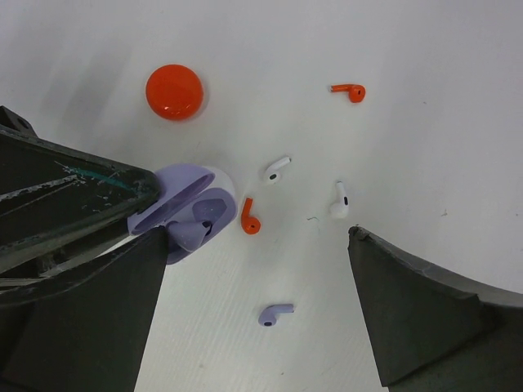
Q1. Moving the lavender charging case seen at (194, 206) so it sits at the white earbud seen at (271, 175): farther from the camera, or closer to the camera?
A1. Farther

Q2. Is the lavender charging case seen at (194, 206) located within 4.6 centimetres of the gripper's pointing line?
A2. Yes

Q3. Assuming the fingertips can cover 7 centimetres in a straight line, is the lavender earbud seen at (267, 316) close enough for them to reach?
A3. No

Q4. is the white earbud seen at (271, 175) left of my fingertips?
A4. No

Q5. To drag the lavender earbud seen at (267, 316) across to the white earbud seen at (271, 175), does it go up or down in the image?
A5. Up

